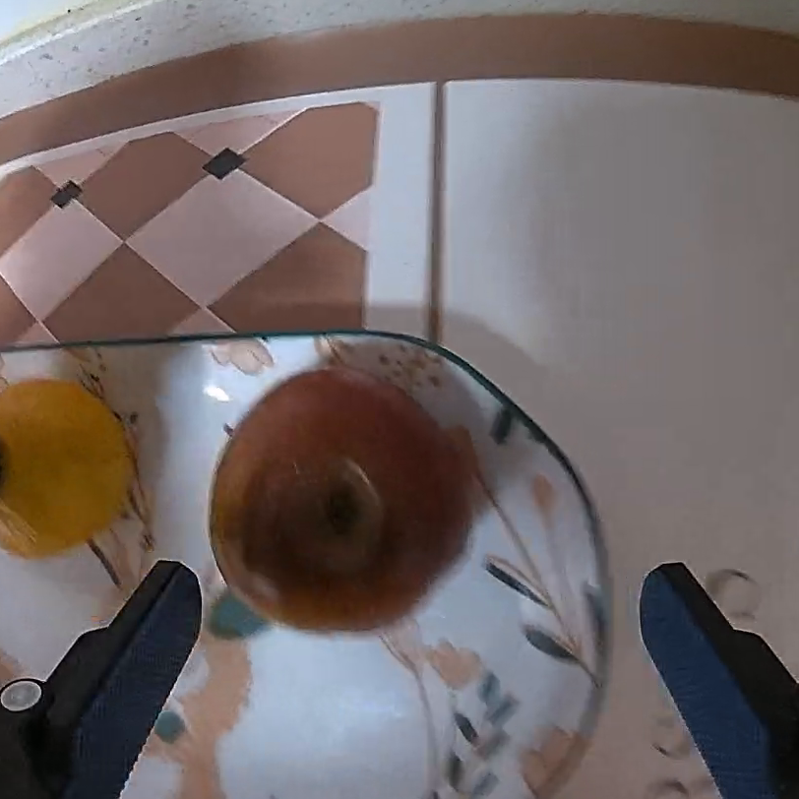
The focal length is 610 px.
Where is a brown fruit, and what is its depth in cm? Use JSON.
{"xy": [337, 505], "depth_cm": 12.0}
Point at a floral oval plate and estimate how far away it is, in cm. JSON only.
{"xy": [381, 753], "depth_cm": 16.2}
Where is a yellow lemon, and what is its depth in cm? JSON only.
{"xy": [58, 438], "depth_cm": 15.3}
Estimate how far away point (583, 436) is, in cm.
18.0
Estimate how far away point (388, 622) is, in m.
0.132
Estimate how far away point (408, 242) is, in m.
0.200
